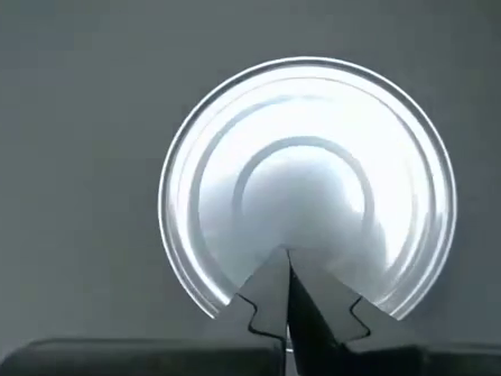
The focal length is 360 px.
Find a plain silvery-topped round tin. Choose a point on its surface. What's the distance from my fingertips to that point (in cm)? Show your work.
Where the fingertips would meet: at (289, 262), depth ≈ 10.9 cm
Plain silvery-topped round tin: at (306, 165), depth ≈ 13.5 cm
Ahead = object depth - fingertip depth = 13.5 - 10.9 = 2.6 cm
Right of the fingertips ≈ 0.9 cm
Down from the fingertips ≈ -3.1 cm
Total distance = √(ahead² + right² + down²) = √(2.6² + 0.9² + (-3.1)²) = 4.1 cm
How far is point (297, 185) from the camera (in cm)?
13.6
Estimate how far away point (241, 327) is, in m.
0.062
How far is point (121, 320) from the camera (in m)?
0.143
